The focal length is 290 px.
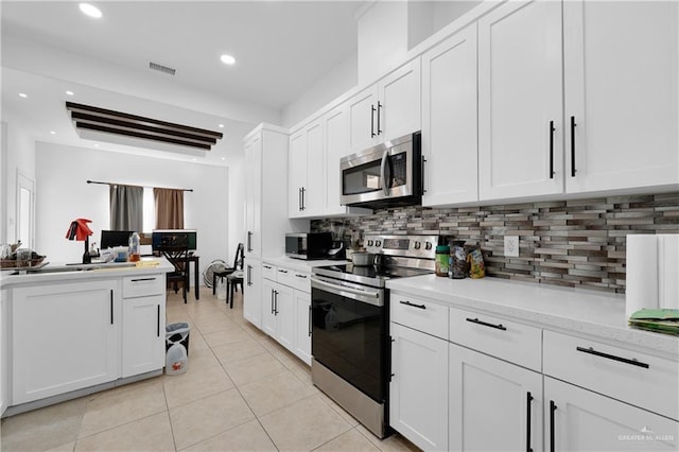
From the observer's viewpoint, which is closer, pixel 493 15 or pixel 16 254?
pixel 493 15

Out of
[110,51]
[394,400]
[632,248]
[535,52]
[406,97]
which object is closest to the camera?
[632,248]

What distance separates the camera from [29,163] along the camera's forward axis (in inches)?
182

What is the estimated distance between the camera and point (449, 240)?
2.05 metres

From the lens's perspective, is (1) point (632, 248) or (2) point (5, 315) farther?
(2) point (5, 315)

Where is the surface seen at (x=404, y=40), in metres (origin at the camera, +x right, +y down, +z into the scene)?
(0.48, -1.36, 2.15)

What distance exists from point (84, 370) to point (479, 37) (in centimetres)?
330

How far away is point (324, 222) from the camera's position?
3467 mm

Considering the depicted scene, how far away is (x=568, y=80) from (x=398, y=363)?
1.57m

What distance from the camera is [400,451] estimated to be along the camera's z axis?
157cm

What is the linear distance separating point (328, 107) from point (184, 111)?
2.21 metres

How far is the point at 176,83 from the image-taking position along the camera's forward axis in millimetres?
3586

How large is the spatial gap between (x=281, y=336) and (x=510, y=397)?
2.13 meters

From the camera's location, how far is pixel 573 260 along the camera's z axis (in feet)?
4.89

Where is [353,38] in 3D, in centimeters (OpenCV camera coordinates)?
(14, -185, 288)

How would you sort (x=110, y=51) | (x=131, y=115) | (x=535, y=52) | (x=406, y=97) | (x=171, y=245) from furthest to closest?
1. (x=171, y=245)
2. (x=131, y=115)
3. (x=110, y=51)
4. (x=406, y=97)
5. (x=535, y=52)

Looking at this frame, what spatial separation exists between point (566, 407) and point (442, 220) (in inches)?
51.0

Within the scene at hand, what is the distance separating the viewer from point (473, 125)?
62.9 inches

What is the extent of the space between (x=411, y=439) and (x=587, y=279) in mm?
1211

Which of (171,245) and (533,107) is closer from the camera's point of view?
(533,107)

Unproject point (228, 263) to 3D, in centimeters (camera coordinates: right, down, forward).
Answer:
(-266, 90, 700)

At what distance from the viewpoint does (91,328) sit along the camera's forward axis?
209 centimetres

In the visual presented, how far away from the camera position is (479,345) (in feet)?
4.09
